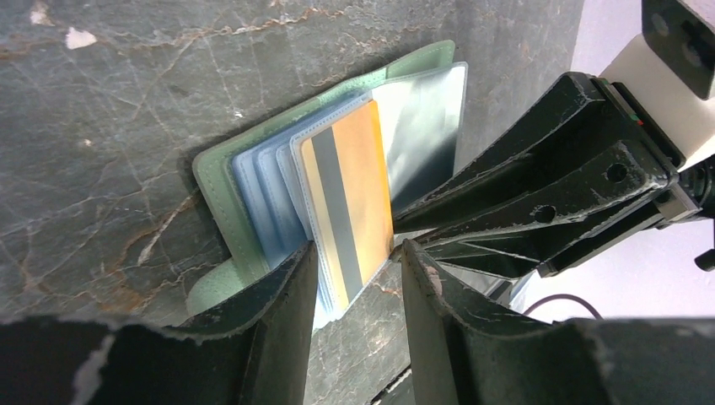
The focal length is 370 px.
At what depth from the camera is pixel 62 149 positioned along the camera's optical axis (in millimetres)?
90

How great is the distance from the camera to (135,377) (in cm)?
3.5

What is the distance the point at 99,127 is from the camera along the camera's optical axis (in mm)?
95

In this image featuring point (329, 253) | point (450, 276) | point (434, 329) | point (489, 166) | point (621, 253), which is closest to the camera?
point (434, 329)

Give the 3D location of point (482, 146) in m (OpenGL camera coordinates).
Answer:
(0.106, 0.051, -0.322)

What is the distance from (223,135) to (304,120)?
0.110 feet

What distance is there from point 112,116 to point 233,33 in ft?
0.150

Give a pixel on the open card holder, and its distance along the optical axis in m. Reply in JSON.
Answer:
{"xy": [215, 181], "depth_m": 0.123}

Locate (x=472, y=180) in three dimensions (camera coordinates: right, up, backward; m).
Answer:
(0.058, 0.012, -0.193)

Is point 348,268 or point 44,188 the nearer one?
point 44,188

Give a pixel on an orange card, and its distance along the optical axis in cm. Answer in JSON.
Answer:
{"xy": [358, 198], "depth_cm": 16.6}

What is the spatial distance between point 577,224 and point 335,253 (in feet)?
0.387

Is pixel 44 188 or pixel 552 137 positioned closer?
pixel 44 188

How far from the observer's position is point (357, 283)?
0.178 m

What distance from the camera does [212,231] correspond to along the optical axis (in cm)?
12.8

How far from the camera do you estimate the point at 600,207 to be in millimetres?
150

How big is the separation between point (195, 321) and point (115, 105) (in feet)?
0.209

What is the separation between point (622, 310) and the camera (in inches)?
23.78

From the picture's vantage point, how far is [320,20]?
14.6cm

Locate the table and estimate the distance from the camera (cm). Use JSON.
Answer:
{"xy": [101, 101], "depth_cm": 9.4}
